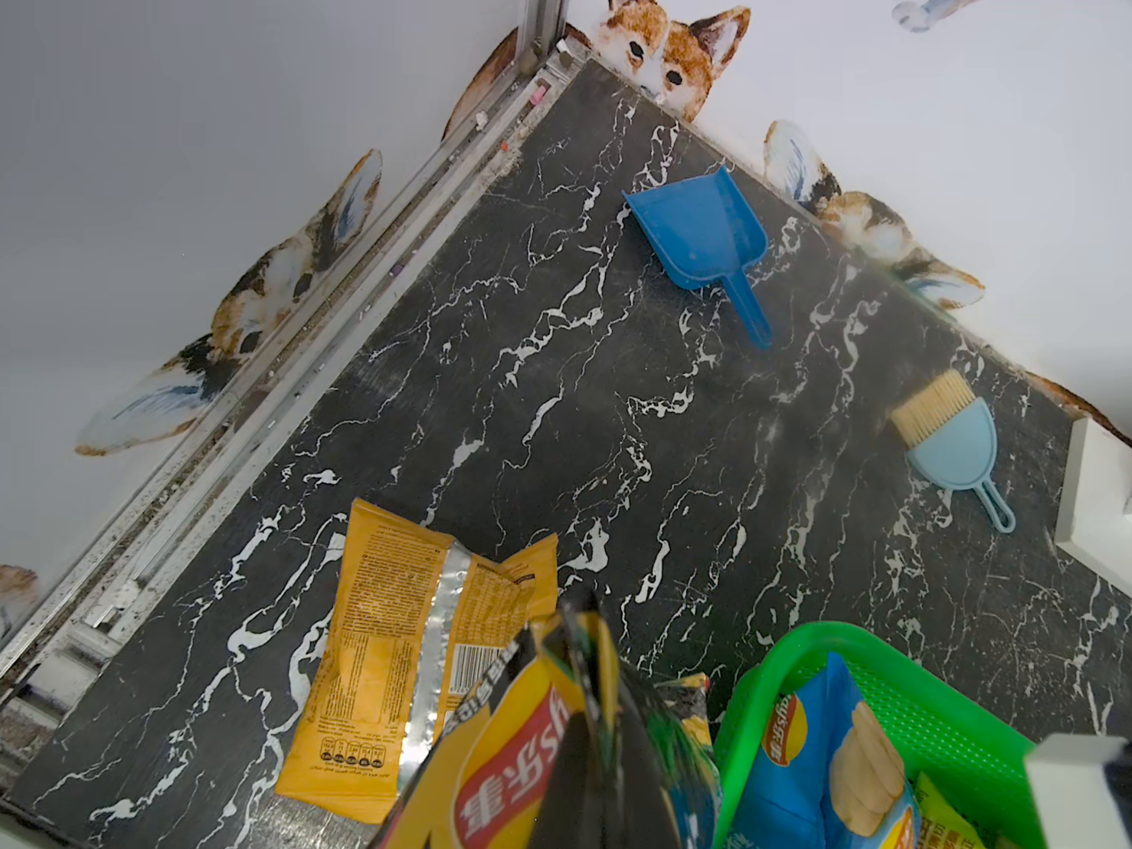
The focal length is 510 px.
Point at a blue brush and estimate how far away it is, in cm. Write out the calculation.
Pixel: (947, 426)
Opposite edges: (918, 393), (1016, 522)
Size in pixels = √((1016 - 918)² + (522 - 393)²) = 162 px
Physical size ≈ 15.6 cm
Depth = focal length · physical size / size in pixels = 510 · 15.6 / 162 = 49.1 cm
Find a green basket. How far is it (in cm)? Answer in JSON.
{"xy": [952, 742], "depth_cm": 37.1}
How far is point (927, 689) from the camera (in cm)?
34.5
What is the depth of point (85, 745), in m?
0.31
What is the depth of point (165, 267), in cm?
27.6
